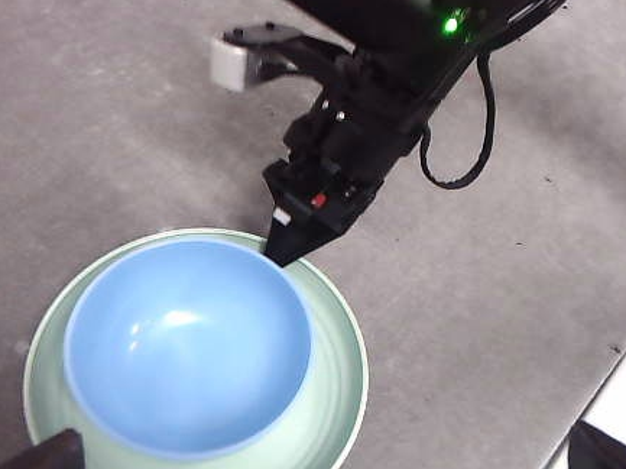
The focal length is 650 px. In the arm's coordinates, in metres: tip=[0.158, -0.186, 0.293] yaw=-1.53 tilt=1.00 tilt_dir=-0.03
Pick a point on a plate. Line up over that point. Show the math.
Plate: at (333, 400)
Spot straight below the gripper: below the image
Error right in the image: about 0.028 m
Error up in the image: about 0.135 m
Image right, in the arm's axes = (cos(yaw), sin(yaw)) = (cos(-1.53), sin(-1.53)) = (0.041, -0.999)
Image up, in the arm's axes = (-sin(yaw), cos(yaw)) = (0.999, 0.041)
Move = error right * image right + error up * image up = 0.028 * (0.041, -0.999) + 0.135 * (0.999, 0.041) = (0.136, -0.022) m
Goal = tip + move = (0.158, -0.186) + (0.136, -0.022) = (0.294, -0.208) m
Distance to move = sqrt(0.136^2 + (-0.022)^2) = 0.138 m
Lined up before the move (within 0.02 m)? 0.138 >= 0.02, so no
